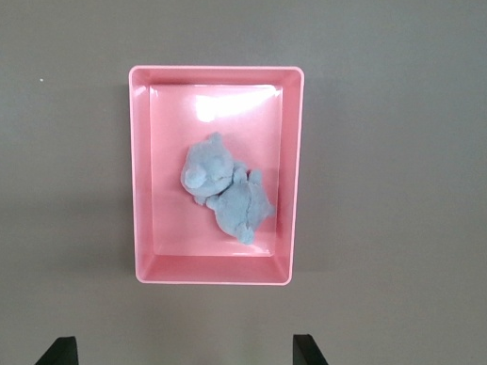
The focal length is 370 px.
How far must I push the gripper forward so the fingertips line up with the grey soft toy near (226,198)?
A: 42.8 centimetres
B: 90.0 centimetres
=> A
Does the grey soft toy near (226,198) appear on the right-hand side relative to the gripper?
A: Yes
B: No
=> A
For alignment with the grey soft toy near (226,198), how much vertical motion in the tool frame does the gripper need?
A: down: 2.7 centimetres
B: up: 2.7 centimetres
=> B
